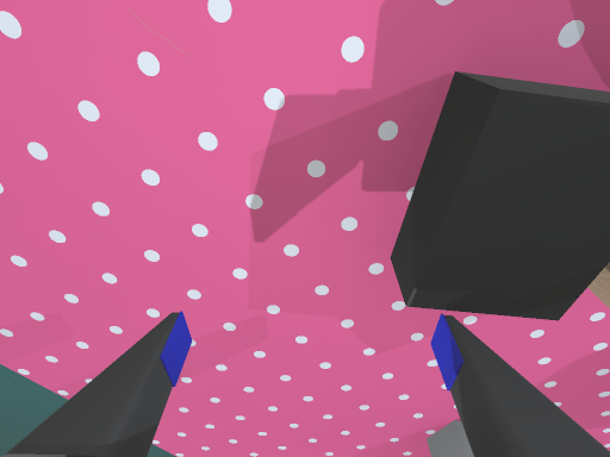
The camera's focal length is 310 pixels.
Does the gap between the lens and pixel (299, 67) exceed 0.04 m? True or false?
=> true
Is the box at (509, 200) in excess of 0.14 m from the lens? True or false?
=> false
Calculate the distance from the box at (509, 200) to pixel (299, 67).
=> 0.068 m
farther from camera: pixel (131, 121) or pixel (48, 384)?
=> pixel (48, 384)
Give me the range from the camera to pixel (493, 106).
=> 0.069 m
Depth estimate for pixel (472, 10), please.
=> 0.081 m
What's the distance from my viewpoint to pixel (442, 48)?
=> 0.086 m
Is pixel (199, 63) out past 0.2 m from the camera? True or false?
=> false
